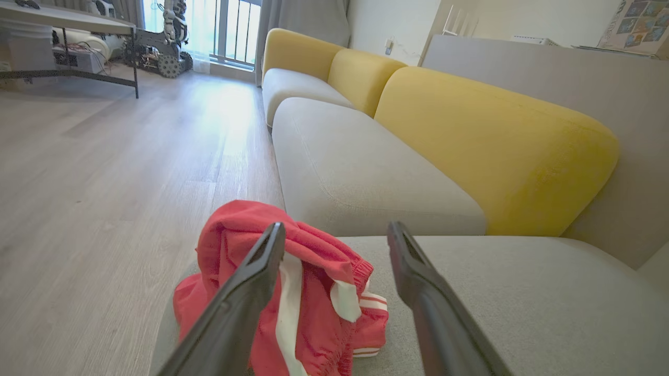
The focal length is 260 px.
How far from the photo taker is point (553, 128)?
71.1 cm

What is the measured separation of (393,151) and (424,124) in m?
0.315

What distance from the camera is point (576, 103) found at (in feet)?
2.920

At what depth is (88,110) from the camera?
148.2cm

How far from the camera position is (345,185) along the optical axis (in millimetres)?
659

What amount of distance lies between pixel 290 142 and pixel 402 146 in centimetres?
45.2

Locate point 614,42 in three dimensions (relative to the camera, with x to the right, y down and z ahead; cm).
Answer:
(106.4, -54.8, 91.3)

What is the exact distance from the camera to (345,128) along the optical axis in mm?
1093

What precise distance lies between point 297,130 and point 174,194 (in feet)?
1.796

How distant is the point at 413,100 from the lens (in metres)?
1.279

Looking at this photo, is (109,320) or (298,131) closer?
(109,320)

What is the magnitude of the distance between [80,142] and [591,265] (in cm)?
192.7

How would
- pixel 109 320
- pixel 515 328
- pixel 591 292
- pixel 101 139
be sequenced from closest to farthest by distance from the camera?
pixel 515 328, pixel 591 292, pixel 109 320, pixel 101 139

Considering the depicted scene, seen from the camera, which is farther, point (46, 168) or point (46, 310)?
point (46, 168)

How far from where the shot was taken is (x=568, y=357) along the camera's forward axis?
0.332 m

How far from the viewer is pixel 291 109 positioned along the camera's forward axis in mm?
1259

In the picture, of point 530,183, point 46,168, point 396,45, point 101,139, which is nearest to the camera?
point 530,183

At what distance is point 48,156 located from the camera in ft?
3.342

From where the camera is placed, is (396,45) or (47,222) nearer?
(47,222)

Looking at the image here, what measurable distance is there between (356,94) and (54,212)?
170.2 cm

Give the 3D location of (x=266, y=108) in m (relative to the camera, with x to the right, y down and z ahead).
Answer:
(-0.456, -0.539, 1.768)

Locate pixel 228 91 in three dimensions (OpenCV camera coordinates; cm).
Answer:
(-106.5, -97.1, 261.8)

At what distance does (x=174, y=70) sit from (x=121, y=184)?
2.133m
